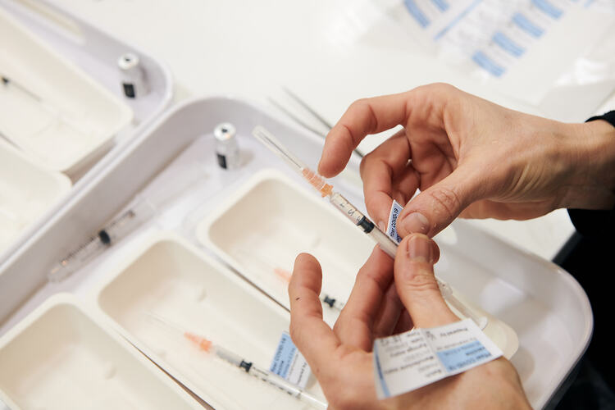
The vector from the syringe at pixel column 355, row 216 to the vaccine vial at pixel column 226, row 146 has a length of 0.149 m.
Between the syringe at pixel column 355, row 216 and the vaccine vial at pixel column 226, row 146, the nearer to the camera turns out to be the syringe.
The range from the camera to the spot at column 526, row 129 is 0.444 m.
